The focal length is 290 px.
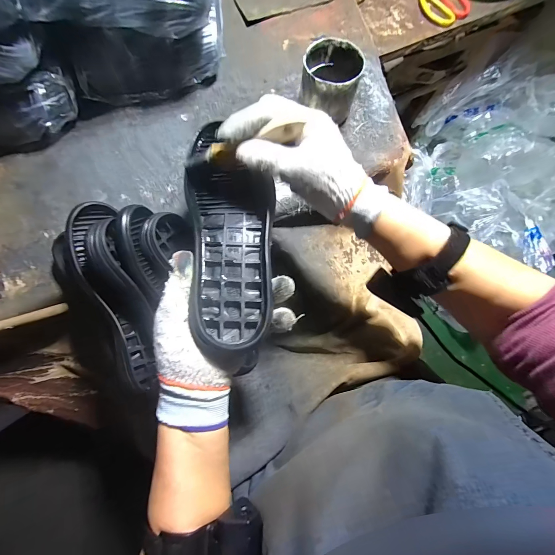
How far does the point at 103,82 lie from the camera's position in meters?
0.448

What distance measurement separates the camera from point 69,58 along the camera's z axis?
0.410 meters

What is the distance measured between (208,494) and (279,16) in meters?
0.748

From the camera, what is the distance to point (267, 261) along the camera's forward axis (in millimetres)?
286

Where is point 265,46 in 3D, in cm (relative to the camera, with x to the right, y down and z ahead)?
(-2.3, -42.5, 52.8)

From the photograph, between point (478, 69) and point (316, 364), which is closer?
point (316, 364)

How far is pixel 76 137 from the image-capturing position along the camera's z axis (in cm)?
47.8

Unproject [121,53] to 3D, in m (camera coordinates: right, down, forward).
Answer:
(-0.232, -0.333, 0.425)

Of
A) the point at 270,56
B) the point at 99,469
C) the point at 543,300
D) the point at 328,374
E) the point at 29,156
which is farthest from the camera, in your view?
the point at 99,469

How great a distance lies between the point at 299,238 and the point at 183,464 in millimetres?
357

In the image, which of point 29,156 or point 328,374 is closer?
point 328,374

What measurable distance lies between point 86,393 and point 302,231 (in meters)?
0.542

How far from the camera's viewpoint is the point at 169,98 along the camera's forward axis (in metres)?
0.502

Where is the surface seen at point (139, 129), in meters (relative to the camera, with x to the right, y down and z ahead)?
(-0.235, -0.252, 0.486)

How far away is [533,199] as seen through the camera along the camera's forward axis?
936 mm

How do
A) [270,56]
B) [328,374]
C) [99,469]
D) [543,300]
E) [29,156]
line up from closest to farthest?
[543,300] → [328,374] → [29,156] → [270,56] → [99,469]

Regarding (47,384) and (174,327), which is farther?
(47,384)

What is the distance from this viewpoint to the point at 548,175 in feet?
3.048

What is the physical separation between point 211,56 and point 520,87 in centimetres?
105.0

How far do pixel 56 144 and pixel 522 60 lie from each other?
4.003 ft

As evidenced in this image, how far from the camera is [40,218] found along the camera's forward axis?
17.54 inches

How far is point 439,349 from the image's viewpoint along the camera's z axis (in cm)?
94.8

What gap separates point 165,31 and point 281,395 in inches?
21.63
